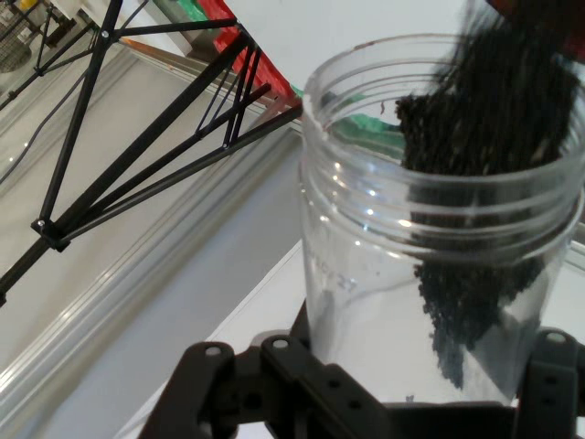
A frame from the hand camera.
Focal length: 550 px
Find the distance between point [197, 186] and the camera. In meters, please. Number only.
1.07
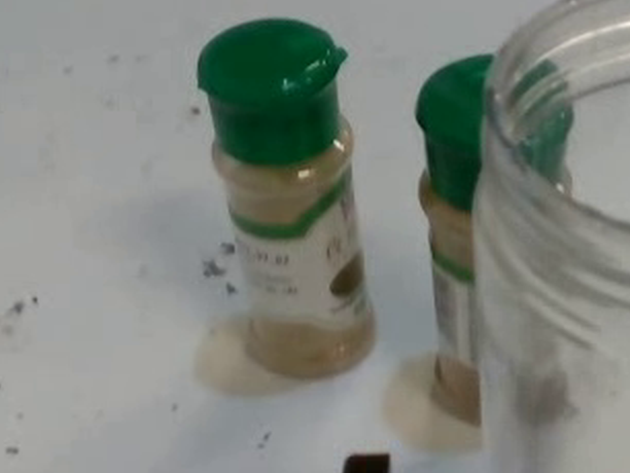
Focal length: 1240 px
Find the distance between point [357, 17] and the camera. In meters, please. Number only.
0.52
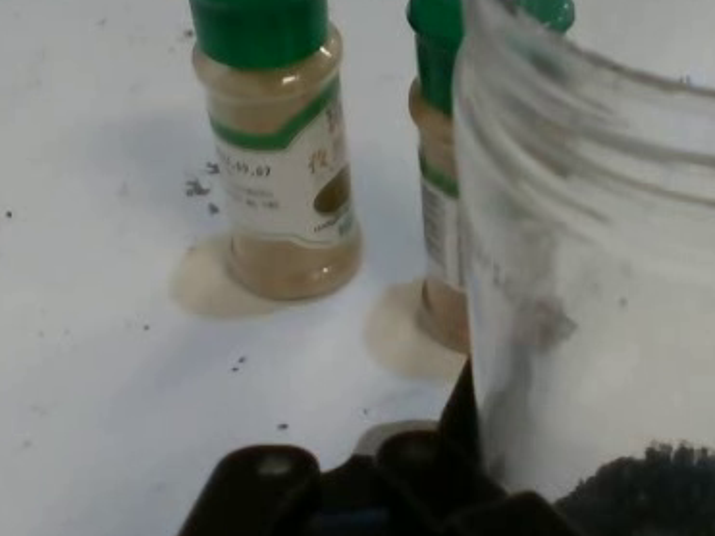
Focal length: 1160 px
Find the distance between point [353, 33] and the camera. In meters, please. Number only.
0.43
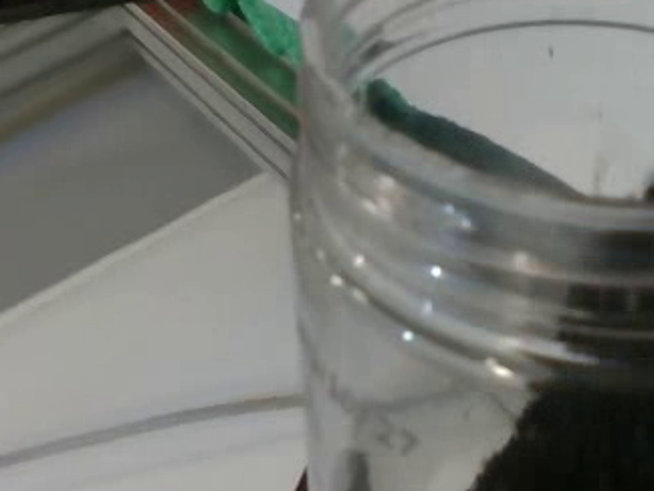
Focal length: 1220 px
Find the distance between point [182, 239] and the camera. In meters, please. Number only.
0.84
